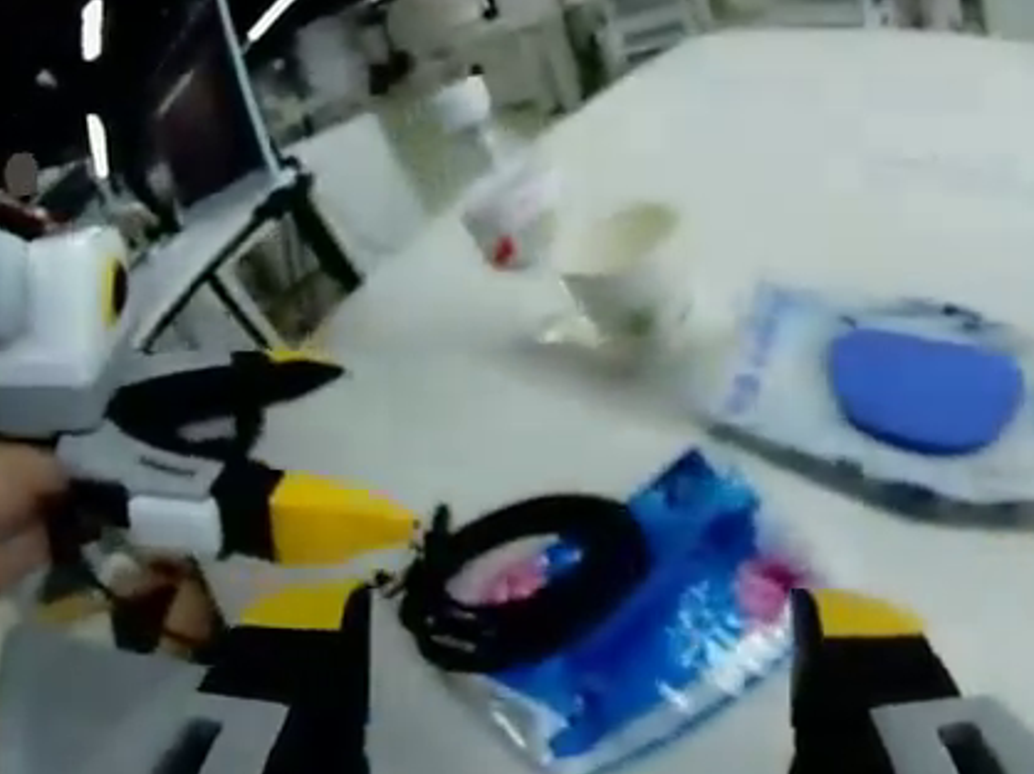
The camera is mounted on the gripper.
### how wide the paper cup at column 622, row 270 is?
Around 2.2 inches.

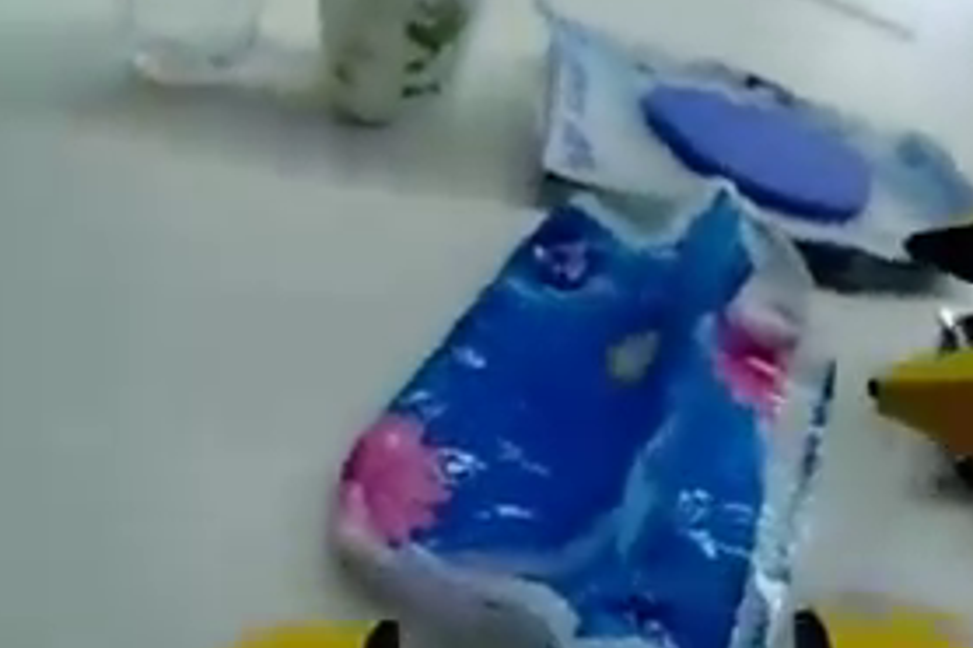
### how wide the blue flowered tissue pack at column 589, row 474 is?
Around 4.3 inches.

